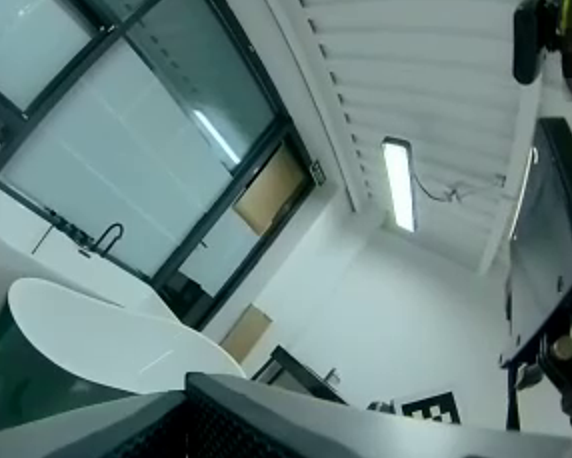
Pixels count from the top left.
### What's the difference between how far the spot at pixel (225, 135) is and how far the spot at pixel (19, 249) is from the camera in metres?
Depth difference is 1.56 m.

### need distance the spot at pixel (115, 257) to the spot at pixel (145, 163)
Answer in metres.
Estimated: 0.77 m.

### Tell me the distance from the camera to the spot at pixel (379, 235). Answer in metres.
It's roughly 3.73 m from the lens.

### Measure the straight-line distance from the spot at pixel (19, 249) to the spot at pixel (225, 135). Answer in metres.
The distance is about 1.87 m.

